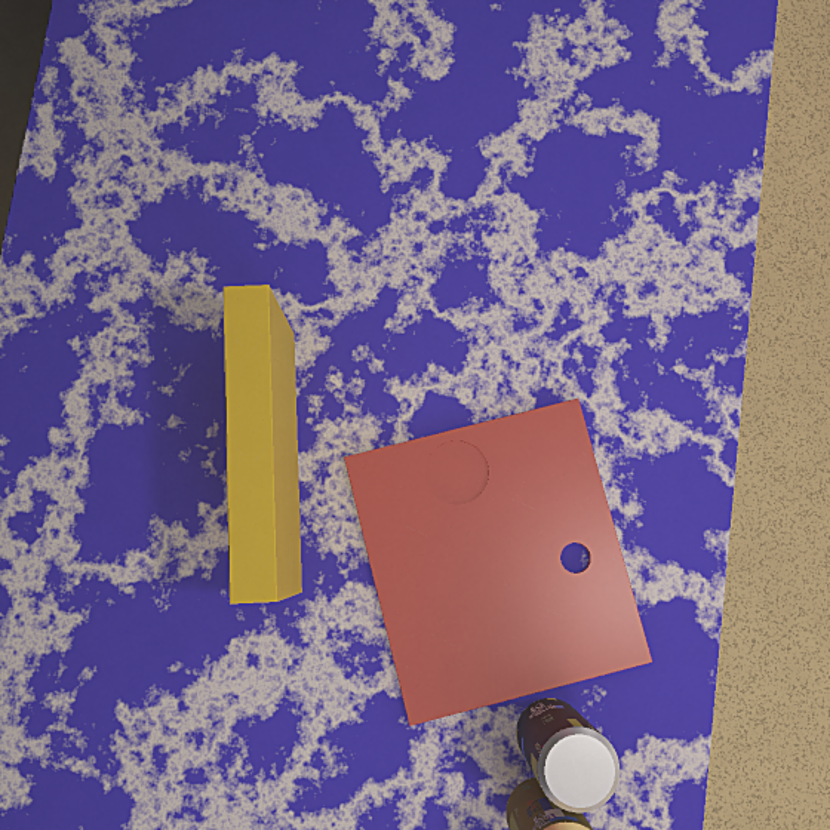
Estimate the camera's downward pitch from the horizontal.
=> Approx. 82 degrees.
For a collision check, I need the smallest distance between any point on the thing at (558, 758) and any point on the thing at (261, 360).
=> Approx. 19.5 centimeters.
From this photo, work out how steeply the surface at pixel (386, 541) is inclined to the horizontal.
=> Approx. 0 degrees.
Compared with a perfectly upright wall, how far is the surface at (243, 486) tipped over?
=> Approx. 90 degrees.
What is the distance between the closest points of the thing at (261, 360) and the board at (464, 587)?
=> Approx. 3.7 centimeters.
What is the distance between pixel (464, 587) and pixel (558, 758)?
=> Approx. 17.0 centimeters.
